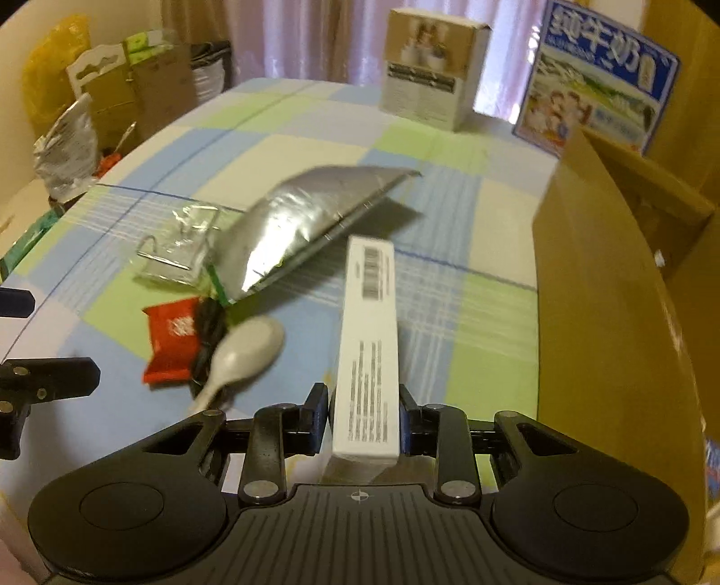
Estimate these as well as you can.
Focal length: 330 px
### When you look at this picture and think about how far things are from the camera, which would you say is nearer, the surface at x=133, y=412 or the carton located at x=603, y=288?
carton located at x=603, y=288

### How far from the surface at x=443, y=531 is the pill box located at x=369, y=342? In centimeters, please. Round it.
8

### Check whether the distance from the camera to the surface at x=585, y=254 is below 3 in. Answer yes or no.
no

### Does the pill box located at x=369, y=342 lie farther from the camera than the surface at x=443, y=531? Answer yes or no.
yes

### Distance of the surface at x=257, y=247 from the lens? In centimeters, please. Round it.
23

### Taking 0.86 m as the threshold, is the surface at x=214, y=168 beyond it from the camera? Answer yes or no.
no

